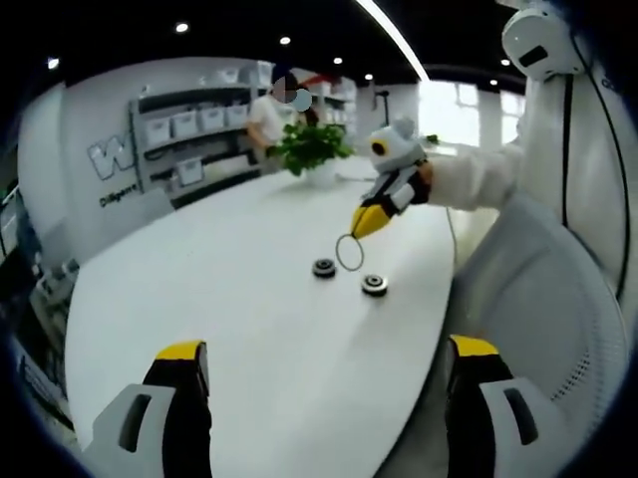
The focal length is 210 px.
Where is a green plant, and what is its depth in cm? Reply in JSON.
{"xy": [306, 146], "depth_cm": 81.6}
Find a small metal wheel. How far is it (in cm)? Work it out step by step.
Position in the image: (373, 284)
Edge pixels: (362, 285), (387, 285)
Size in pixels = 387 − 362 = 25 px
True size ≈ 4.0 cm
Depth = focal length × true size ÷ size in pixels = 210 × 4.0 ÷ 25 = 33.6 cm
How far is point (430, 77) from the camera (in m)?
3.431
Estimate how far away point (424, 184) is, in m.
0.275
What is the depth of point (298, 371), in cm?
22.1
